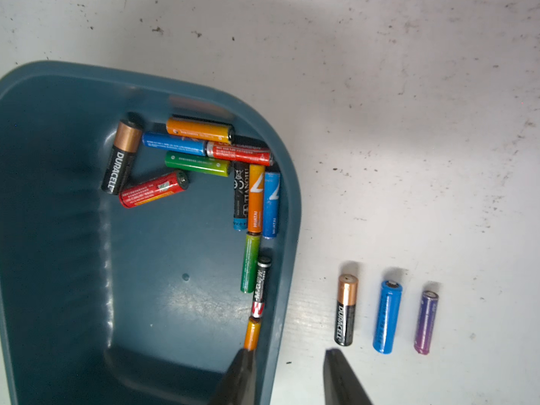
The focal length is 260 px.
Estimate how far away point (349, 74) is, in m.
0.155
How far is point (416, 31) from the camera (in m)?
0.147
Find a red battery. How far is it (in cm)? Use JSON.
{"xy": [172, 183], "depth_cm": 17.0}
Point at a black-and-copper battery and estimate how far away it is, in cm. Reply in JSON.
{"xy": [347, 281], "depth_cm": 17.6}
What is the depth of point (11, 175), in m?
0.139
